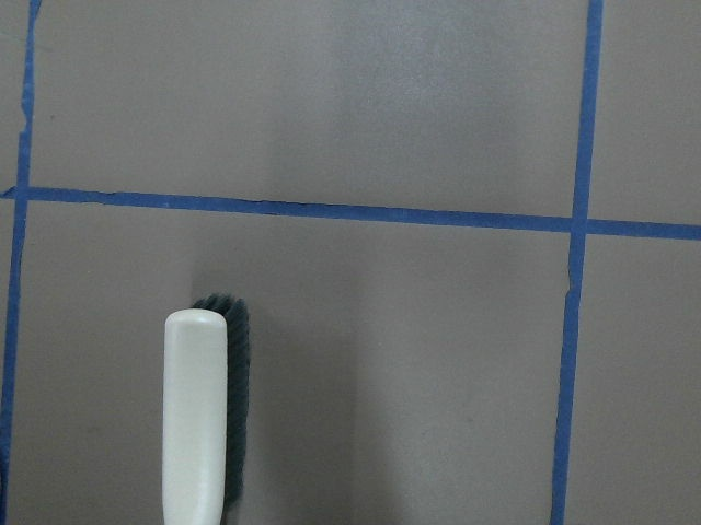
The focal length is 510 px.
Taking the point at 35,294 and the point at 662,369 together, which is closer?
the point at 662,369

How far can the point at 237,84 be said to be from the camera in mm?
364

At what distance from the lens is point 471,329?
350 millimetres

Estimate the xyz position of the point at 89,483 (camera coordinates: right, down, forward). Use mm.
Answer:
(-195, 166, 376)

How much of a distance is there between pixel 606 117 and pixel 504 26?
0.093 m

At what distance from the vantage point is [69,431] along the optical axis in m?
0.377

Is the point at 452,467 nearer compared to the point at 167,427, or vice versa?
the point at 167,427

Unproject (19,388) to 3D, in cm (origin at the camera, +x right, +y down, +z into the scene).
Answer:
(-25.1, 9.7, 38.0)

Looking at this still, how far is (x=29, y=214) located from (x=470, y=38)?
34.6 cm

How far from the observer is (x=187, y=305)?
0.368m

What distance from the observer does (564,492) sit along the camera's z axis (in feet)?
1.132

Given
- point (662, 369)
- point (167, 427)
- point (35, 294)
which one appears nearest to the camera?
point (167, 427)

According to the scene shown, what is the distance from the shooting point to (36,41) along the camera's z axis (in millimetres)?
377

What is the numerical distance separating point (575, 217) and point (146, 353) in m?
0.319

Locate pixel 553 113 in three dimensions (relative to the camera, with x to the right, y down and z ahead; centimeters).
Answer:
(13.7, -10.1, 34.4)

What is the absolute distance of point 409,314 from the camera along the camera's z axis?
35.4 cm

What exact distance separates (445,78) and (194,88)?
179 millimetres

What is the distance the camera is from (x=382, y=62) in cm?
35.4

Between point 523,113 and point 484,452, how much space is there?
23.5cm

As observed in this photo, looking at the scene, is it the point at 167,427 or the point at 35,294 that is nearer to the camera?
the point at 167,427

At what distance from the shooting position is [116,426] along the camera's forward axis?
0.374 meters

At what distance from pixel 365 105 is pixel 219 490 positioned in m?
0.271

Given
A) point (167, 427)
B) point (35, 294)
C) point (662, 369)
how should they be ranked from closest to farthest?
1. point (167, 427)
2. point (662, 369)
3. point (35, 294)
